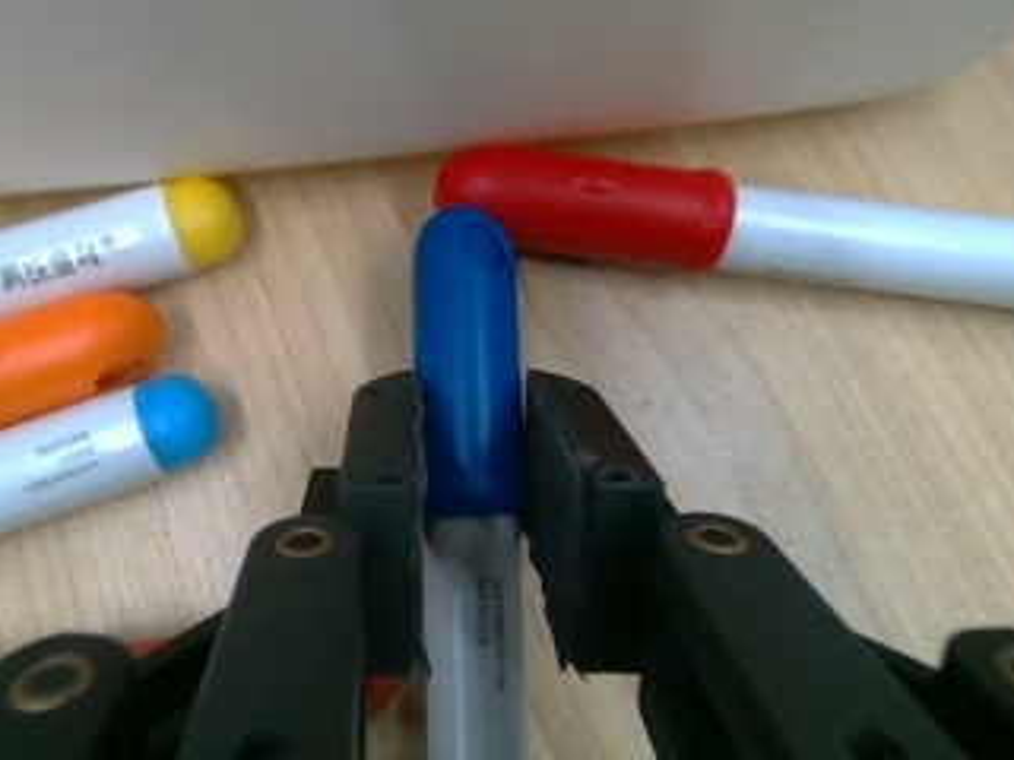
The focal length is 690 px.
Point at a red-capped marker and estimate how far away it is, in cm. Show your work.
Pixel: (581, 207)
Opposite edges: (757, 274), (768, 192)
Apparent size = √((768 - 757)² + (274 - 192)²) = 83 px
Physical size ≈ 1.3 cm
Depth = focal length × physical size / apparent size = 690 × 1.3 / 83 = 10.8 cm
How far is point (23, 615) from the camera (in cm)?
10.8
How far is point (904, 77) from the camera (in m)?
0.113
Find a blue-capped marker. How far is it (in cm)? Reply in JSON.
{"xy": [80, 454], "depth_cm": 9.9}
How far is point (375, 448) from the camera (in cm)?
7.4
